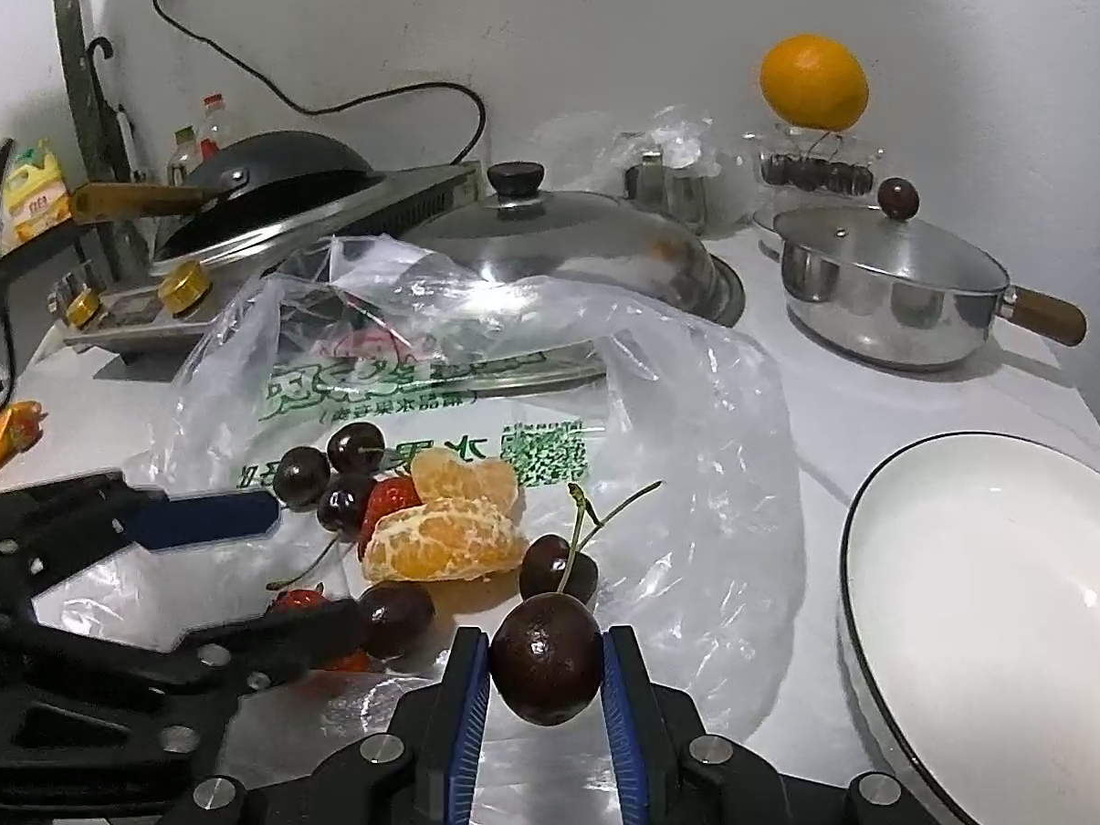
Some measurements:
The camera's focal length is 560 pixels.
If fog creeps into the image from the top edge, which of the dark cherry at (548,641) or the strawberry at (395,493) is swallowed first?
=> The strawberry.
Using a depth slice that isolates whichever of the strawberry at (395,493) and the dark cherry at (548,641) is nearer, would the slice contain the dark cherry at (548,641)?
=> Yes.
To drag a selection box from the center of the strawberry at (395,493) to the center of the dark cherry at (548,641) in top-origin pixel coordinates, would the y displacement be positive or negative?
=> Positive.
